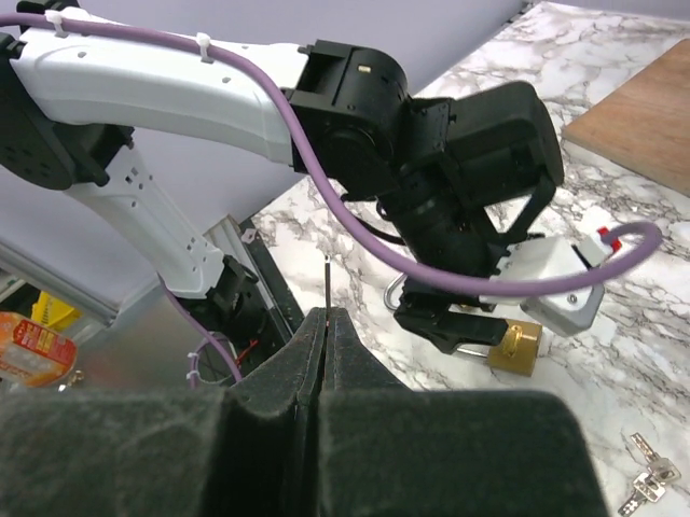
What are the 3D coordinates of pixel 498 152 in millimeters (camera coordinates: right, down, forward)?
(89, -64, 249)

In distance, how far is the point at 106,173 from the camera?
1.146ft

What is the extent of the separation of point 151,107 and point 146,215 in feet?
0.529

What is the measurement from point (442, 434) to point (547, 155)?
249 mm

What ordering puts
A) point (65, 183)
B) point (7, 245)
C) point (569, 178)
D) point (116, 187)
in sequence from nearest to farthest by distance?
point (65, 183), point (116, 187), point (569, 178), point (7, 245)

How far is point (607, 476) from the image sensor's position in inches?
14.10

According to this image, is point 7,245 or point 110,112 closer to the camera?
point 110,112

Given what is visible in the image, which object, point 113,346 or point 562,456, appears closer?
point 562,456

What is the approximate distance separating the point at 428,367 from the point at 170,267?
1.017ft

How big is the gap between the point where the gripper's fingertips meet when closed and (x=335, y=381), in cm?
6.8

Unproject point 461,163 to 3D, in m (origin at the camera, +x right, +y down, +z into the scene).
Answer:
(0.070, -0.060, 0.260)

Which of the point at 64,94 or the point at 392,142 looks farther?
the point at 64,94

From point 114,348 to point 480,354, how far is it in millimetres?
634

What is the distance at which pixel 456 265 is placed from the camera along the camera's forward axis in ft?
1.020

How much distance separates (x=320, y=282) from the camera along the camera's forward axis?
633mm

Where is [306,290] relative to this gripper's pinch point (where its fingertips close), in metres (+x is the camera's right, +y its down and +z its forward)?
(-0.056, 0.024, 0.487)

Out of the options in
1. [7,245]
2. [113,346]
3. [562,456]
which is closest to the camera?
[562,456]

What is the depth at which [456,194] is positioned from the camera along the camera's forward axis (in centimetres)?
27.9

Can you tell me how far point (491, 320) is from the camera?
31.8cm

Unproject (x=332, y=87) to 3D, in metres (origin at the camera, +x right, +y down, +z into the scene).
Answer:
(-0.009, -0.100, 0.244)

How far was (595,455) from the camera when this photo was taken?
0.370m

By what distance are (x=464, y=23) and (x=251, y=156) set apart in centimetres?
49.7

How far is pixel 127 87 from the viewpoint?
26.1 centimetres

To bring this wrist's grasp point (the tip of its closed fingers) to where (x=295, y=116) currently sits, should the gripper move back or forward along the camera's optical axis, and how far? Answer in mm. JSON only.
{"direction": "forward", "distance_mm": 88}

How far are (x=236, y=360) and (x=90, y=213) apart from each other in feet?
1.225

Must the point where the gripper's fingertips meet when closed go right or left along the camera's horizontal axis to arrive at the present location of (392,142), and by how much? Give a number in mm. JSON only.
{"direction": "right", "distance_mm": 32}

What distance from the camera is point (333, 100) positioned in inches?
9.37
